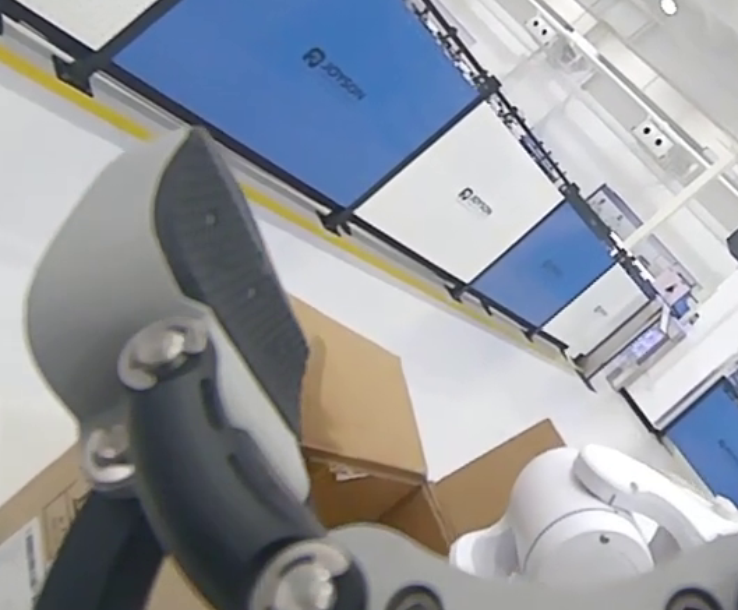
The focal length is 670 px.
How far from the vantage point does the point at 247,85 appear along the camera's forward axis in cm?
273.4

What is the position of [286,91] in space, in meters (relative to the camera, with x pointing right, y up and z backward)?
(-0.356, 0.876, -2.823)

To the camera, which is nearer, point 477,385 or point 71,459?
point 71,459

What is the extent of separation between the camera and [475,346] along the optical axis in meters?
4.278

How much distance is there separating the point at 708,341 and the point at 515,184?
10.246 ft

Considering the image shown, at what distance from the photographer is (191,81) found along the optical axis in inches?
103.54

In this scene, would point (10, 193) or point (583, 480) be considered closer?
point (583, 480)

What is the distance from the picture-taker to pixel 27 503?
423 millimetres

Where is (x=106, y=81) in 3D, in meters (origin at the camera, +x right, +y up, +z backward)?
(-0.936, 0.795, -2.547)

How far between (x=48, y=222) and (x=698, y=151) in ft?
23.467

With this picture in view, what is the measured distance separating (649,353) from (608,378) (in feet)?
1.582

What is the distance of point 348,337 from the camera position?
620 mm

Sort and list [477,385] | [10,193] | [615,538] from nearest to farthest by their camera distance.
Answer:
[615,538], [10,193], [477,385]

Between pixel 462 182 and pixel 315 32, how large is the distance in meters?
1.412

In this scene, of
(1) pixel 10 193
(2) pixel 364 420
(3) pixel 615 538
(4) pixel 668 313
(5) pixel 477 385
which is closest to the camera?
(3) pixel 615 538

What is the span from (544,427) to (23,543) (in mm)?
394

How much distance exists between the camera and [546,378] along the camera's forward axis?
5.141 metres

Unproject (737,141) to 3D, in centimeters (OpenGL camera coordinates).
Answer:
(420.4, 179.0, -692.1)

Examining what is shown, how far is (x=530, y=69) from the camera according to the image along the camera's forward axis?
743.3 cm

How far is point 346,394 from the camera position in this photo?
582 millimetres

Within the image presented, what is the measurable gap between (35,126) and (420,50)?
1526 mm

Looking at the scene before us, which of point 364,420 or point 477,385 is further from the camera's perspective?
point 477,385

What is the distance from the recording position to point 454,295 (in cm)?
458.4
